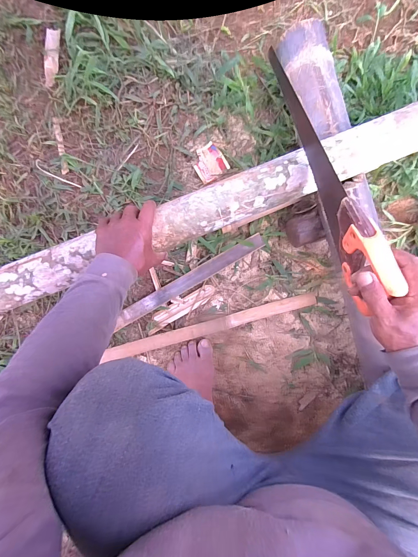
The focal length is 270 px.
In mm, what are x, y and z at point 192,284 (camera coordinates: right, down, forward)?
(-38, 13, 635)

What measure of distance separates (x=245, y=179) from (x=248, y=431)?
523 millimetres

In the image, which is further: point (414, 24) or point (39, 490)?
point (414, 24)

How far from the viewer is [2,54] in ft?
2.474

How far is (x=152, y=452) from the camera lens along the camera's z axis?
214 millimetres

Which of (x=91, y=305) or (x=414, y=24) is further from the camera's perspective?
(x=414, y=24)

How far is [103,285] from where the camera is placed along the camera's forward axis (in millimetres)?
372

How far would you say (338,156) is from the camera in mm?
453

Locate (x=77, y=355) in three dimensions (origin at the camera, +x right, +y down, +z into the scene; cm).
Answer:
(-15.6, 9.2, 32.0)

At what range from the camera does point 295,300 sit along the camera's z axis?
0.625 m

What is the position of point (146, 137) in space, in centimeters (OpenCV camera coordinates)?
(-15.8, -35.5, 67.8)

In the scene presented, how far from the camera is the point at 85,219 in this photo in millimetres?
664

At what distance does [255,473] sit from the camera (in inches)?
13.97

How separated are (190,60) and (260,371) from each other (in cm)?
79.7

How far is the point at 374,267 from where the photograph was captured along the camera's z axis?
13.18 inches

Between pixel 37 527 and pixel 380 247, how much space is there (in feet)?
1.364

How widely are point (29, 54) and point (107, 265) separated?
78.8cm

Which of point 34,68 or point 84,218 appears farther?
point 34,68

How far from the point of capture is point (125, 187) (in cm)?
66.6

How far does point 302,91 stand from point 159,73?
0.389 metres

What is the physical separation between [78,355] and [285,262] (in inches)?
19.11

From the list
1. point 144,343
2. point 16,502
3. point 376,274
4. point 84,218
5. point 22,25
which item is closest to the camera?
point 16,502

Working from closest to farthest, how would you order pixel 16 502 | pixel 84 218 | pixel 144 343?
pixel 16 502 < pixel 144 343 < pixel 84 218
